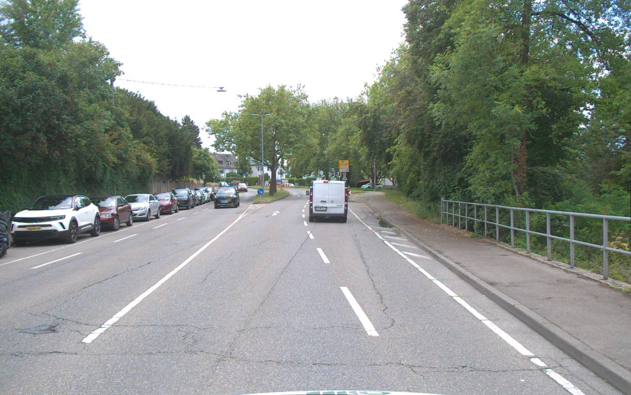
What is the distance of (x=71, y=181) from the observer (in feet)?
87.4

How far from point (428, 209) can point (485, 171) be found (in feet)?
33.9

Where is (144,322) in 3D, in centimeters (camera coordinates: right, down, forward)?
(-210, 145, 631)

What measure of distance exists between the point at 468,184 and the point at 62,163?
52.8 ft

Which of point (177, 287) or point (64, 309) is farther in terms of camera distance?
point (177, 287)

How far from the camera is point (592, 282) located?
8.40 metres

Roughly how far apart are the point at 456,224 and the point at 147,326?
18.7 metres

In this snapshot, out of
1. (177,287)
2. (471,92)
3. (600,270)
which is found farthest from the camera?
(471,92)

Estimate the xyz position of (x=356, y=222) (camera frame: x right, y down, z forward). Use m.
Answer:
(1.73, 1.30, 25.47)

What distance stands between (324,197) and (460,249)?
11.6 meters

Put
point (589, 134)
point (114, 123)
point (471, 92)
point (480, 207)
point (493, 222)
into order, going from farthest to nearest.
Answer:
1. point (589, 134)
2. point (114, 123)
3. point (480, 207)
4. point (493, 222)
5. point (471, 92)

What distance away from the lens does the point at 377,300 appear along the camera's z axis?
772cm

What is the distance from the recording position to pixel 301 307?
7.11 metres

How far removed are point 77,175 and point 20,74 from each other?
26.9 feet

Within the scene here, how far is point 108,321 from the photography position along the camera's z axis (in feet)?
20.9

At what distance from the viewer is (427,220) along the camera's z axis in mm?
25528

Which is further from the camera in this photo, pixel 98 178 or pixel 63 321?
pixel 98 178

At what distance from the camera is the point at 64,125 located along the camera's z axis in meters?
21.2

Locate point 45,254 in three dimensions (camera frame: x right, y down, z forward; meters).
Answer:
(-7.16, 1.50, 13.81)

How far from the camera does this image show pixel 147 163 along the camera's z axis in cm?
3919

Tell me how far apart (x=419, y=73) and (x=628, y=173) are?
95.2 feet

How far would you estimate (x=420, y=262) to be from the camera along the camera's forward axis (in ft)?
38.9

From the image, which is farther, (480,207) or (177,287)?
(480,207)
